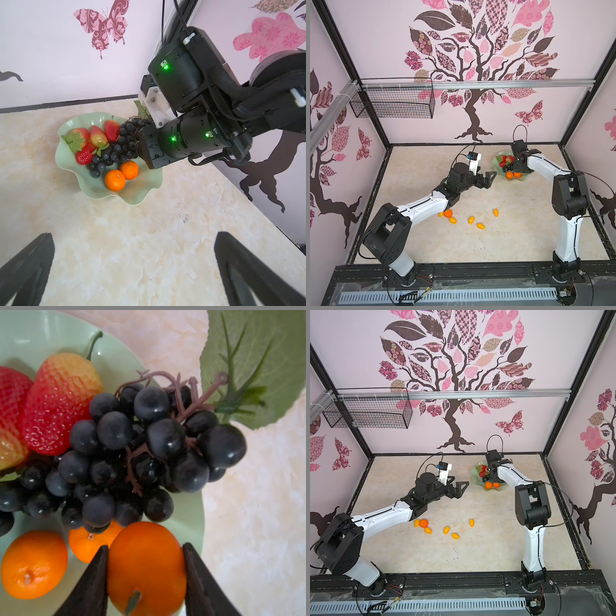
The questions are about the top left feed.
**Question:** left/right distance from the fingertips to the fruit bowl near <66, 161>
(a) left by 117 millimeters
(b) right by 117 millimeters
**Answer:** a

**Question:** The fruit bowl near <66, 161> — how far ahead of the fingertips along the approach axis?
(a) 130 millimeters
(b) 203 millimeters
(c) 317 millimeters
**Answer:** b

